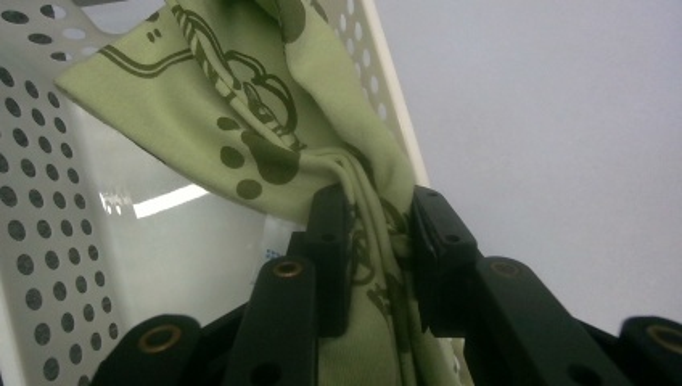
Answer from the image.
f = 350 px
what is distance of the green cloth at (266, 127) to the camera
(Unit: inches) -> 4.4 in
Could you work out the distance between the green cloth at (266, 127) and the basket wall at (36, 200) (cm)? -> 12.1 cm
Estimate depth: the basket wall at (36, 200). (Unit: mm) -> 153 mm
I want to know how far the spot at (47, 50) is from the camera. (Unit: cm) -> 16.7 cm
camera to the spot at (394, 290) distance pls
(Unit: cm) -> 9.1 cm
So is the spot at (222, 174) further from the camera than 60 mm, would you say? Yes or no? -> yes
